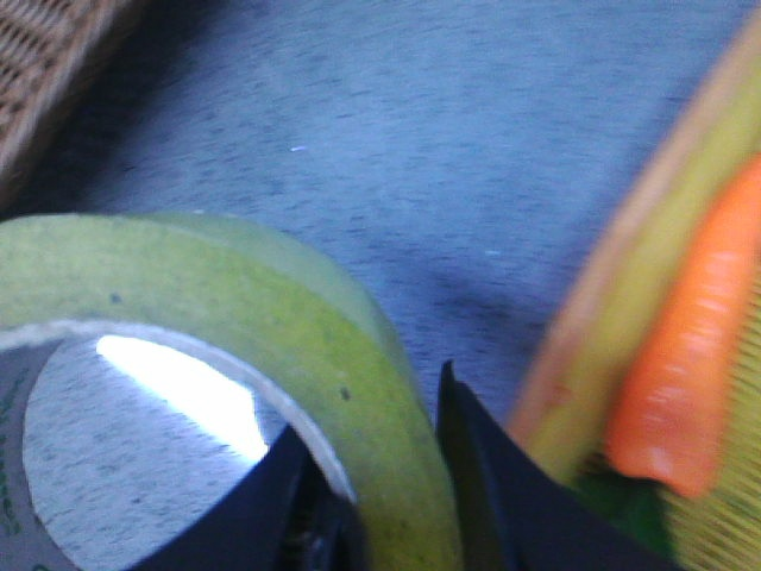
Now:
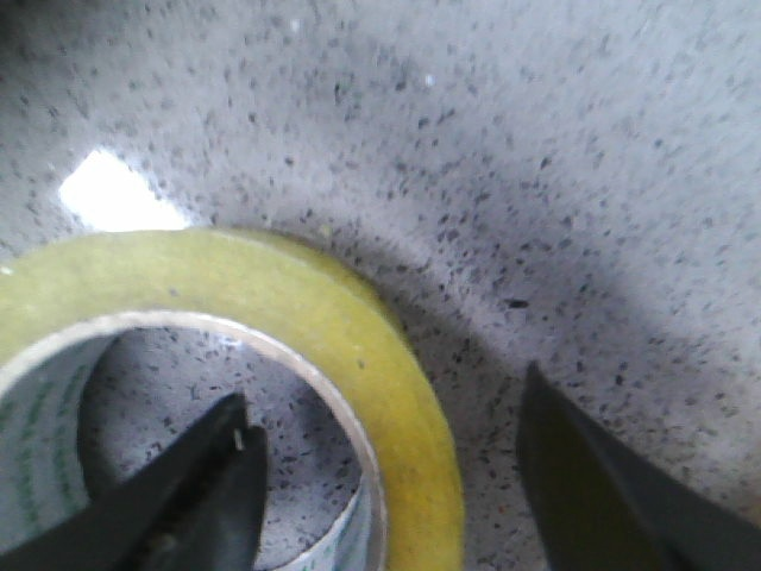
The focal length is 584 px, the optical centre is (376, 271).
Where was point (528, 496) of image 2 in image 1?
on the gripper
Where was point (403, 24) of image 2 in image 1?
[283, 157]
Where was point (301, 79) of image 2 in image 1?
[233, 191]
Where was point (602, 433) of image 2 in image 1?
on the gripper
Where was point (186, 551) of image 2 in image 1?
on the gripper
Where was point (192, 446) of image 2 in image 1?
on the gripper
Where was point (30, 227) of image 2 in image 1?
hidden
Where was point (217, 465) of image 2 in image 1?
on the gripper
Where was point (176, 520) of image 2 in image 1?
on the gripper
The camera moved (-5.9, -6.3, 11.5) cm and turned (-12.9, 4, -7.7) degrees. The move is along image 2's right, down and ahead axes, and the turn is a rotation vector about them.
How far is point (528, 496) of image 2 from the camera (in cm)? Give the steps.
Same point in image 1: it moves with the camera, so can't triangulate
Depth ~ 11.3 cm
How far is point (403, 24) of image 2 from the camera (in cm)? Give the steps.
Same point in image 1: (283, 157)
Lens distortion: small
Without the rotation = (283, 157) rotated by (12.9, -4, 7.7) degrees = (259, -6)
Disparity in x = 259 - 403 = -144 px
Pixels from centre = 259 - 376 = -117 px
Depth = (focal length * move right - pixels from centre * move ahead) / disparity = (584 * (-5.9) - (-117) * 11.5) / (-144) = (-3445.6 - (-1345.5)) / (-144) = -2100.1 / (-144) = 14.6 cm
